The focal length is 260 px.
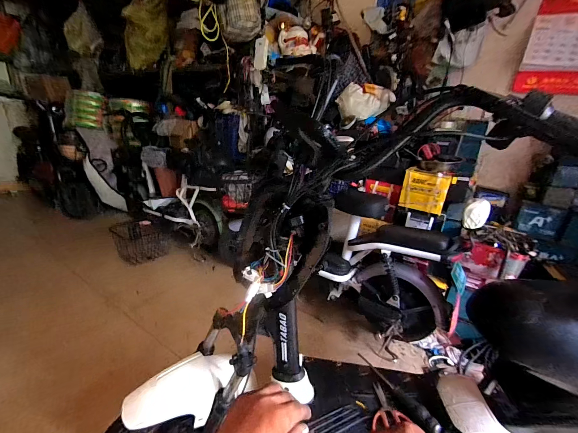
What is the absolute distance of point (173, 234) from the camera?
206.9 cm

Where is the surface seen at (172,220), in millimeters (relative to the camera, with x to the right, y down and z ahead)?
(-915, 33, 2052)

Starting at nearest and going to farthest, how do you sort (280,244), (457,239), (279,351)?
(280,244) < (279,351) < (457,239)

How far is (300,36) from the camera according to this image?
68.47 inches

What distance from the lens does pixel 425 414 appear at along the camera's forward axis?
0.607 metres

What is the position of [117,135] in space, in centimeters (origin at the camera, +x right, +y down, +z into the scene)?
(-148.0, -69.9, 225.9)

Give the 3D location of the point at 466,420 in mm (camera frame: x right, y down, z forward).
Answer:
(396, 456, 584)

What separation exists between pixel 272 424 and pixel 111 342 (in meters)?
1.227

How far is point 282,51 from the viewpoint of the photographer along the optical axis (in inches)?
68.60

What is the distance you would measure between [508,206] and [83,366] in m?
2.212

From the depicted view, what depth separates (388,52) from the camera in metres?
1.542

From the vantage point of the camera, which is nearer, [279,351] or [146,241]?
[279,351]

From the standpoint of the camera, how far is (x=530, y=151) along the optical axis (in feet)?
4.318

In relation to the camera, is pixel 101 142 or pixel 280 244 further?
pixel 101 142

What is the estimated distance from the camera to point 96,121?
2285mm

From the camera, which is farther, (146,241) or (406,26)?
(146,241)

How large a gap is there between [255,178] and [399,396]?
1168mm

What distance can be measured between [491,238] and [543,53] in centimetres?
88.4

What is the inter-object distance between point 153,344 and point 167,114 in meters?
1.700

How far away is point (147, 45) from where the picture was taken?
191.4cm

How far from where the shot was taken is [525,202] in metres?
1.424

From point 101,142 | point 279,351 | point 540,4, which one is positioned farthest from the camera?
point 101,142

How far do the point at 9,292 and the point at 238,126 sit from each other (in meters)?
1.608
